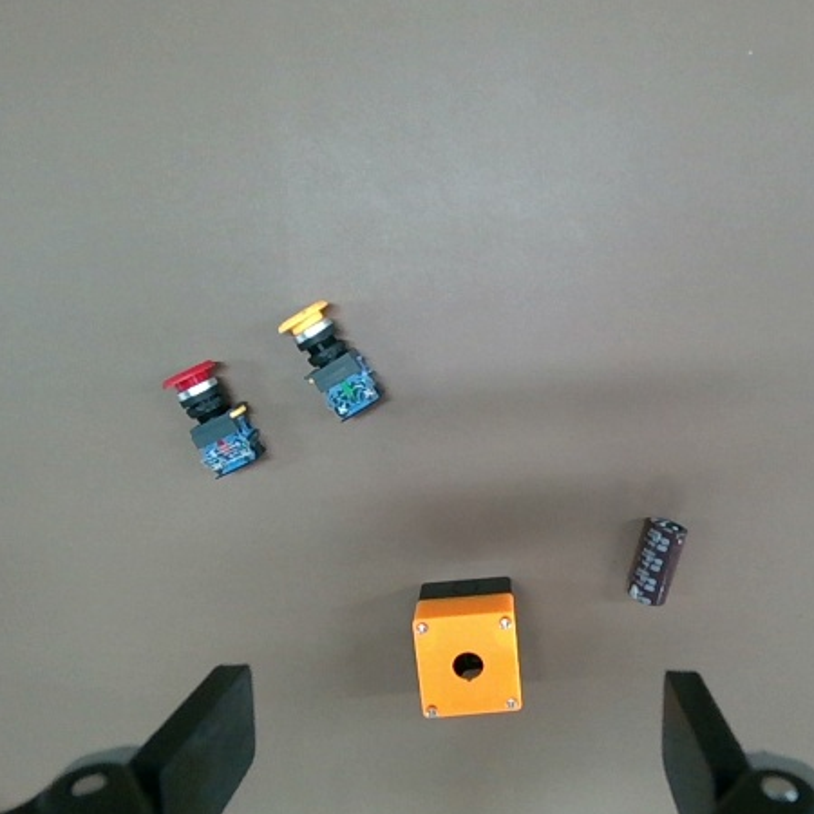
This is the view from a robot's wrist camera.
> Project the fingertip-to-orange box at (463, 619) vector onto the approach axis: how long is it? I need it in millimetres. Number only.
315
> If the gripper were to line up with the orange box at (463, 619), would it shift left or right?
left
